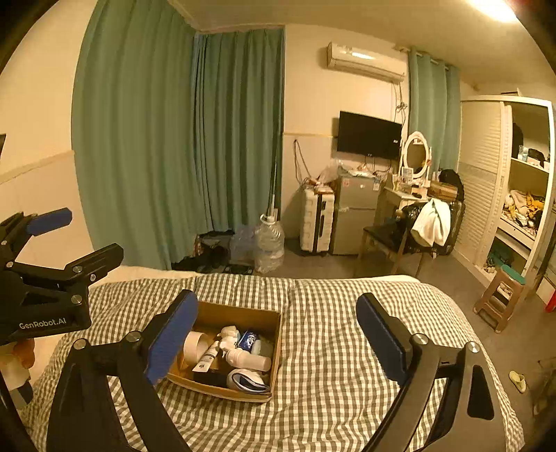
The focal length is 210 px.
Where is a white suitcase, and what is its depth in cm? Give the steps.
Location: (315, 231)
Endpoints: (302, 220), (332, 222)
Span in pixels = √((332 − 302)² + (222 − 220)²) = 30 px
Real span ≈ 28.6 cm
Depth = focal length × real span ÷ span in pixels = 210 × 28.6 ÷ 30 = 200.2 cm
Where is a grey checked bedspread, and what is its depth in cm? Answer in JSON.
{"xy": [333, 397], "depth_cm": 33.9}
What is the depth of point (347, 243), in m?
2.096
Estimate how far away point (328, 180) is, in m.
2.128
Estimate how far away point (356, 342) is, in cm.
46.1
